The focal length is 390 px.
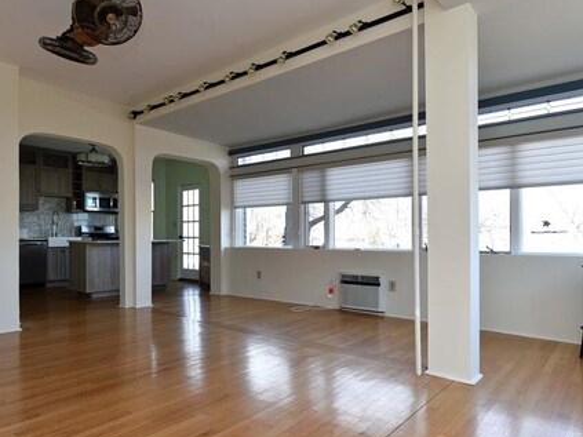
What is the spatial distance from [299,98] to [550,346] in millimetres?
3554

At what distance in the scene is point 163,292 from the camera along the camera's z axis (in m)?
6.90

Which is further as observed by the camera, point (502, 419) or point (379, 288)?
point (379, 288)

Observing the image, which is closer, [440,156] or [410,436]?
[410,436]

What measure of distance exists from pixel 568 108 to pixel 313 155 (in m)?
3.04

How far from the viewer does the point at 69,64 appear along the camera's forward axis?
161 inches

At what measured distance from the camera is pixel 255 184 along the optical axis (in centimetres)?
662

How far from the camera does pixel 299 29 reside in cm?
349

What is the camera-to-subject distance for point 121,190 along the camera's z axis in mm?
5488

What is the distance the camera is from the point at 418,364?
286 centimetres

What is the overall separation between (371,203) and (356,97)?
150 cm

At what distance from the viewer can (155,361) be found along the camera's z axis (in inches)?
121

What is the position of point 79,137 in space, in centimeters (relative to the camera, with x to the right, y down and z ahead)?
(-272, -103, 497)

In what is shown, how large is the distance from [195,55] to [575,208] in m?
4.03

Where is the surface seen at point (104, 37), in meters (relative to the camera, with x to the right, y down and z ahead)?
(-1.31, -1.25, 2.75)

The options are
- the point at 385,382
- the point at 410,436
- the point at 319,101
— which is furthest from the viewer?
the point at 319,101

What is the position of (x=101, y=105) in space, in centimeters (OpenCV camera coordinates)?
(-254, -149, 522)

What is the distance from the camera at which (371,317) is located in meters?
4.93

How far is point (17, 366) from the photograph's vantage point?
2937 mm

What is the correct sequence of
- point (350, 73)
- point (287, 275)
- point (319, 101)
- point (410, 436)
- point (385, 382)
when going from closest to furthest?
point (410, 436), point (385, 382), point (350, 73), point (319, 101), point (287, 275)

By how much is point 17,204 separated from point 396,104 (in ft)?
14.6

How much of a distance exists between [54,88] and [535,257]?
18.7 feet

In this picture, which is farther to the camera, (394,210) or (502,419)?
(394,210)
